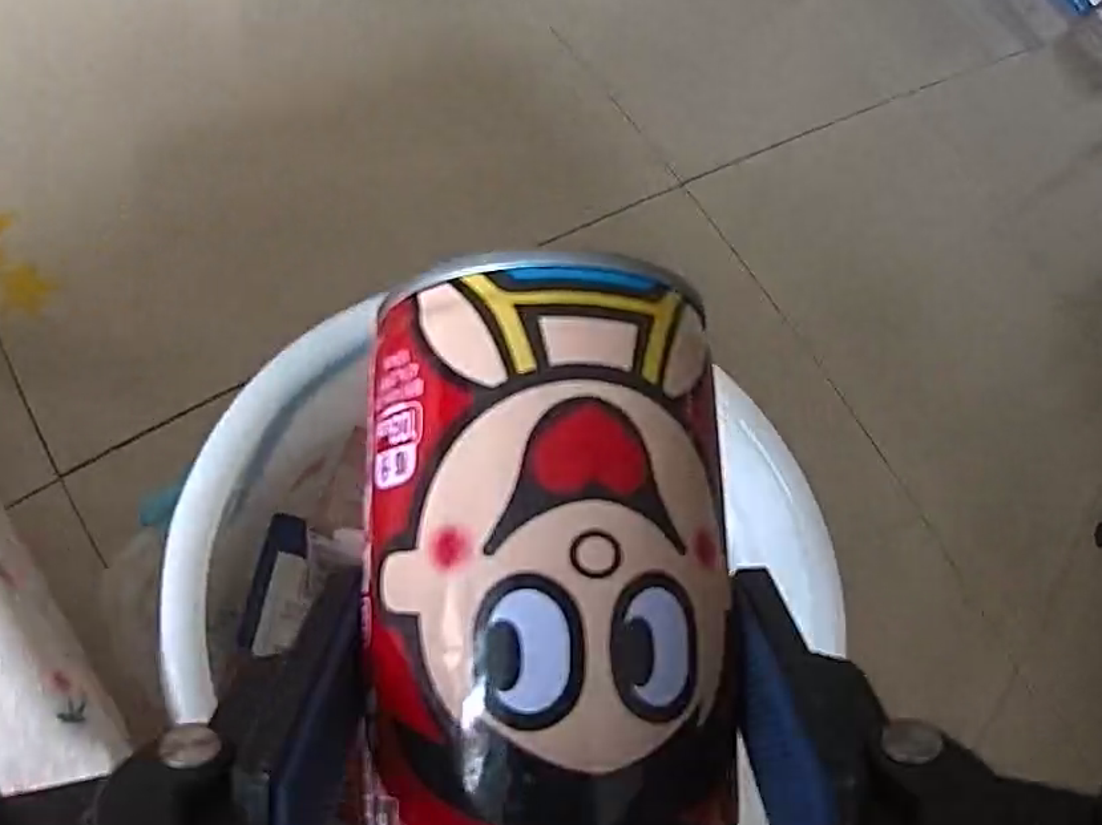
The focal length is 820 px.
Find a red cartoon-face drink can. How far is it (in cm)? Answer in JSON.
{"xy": [547, 553], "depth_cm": 9.0}
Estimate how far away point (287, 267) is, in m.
0.548
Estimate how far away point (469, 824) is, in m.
0.084
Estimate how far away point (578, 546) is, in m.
0.091
